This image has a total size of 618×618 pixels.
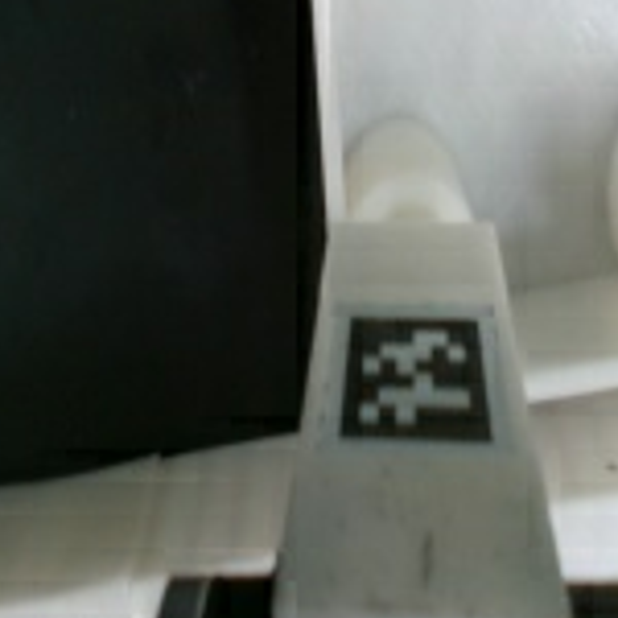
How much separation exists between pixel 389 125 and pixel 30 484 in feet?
0.35

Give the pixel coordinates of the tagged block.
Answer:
(418, 401)

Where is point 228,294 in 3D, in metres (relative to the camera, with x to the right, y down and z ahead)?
(-0.020, -0.002, 0.167)

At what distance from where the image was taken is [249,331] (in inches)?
6.64

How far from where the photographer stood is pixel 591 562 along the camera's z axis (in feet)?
0.48

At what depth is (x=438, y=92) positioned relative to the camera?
0.15 m

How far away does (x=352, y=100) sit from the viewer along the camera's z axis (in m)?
0.15

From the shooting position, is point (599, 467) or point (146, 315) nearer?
point (599, 467)

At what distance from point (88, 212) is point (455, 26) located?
9.1cm

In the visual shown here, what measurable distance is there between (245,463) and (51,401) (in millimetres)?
50

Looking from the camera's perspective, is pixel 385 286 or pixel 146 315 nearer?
pixel 385 286

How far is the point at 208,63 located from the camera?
15.4 centimetres

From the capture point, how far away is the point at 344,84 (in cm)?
15.1

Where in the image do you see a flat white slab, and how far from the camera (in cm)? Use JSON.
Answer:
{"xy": [479, 10], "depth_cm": 14.7}

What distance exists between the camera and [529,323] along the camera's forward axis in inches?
6.20

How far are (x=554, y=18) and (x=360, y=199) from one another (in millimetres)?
51

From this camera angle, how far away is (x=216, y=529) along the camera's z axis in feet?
0.51

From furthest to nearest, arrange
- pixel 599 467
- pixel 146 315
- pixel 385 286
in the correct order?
pixel 146 315 > pixel 599 467 > pixel 385 286

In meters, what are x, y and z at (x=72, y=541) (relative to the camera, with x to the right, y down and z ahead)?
(-0.056, 0.031, 0.162)
